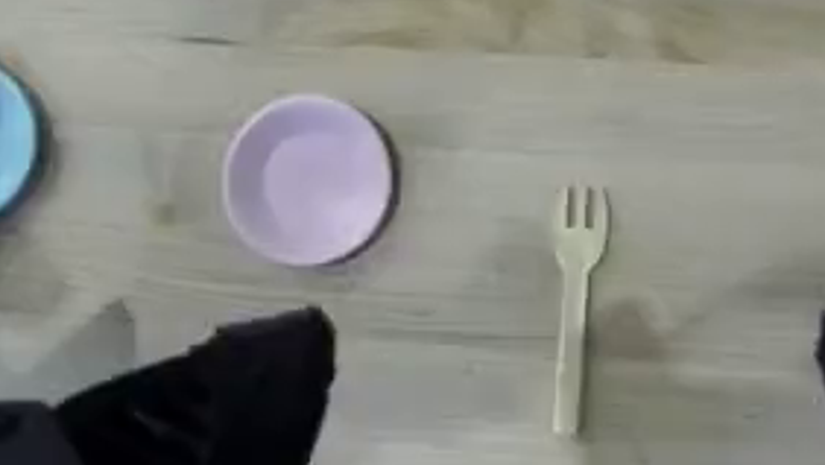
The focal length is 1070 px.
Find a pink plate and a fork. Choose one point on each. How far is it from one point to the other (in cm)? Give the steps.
Pink plate: at (305, 159), depth ≈ 49.7 cm
Fork: at (577, 229), depth ≈ 48.7 cm
Gap across the image ≈ 13.1 cm
Depth gap = 49.7 - 48.7 = 1.0 cm
Distance = sqrt(gap across the image^2 + depth gap^2) = sqrt(13.1^2 + 1.0^2) = 13.1 cm
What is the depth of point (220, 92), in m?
0.508
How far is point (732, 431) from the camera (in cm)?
47.6
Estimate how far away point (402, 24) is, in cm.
50.3
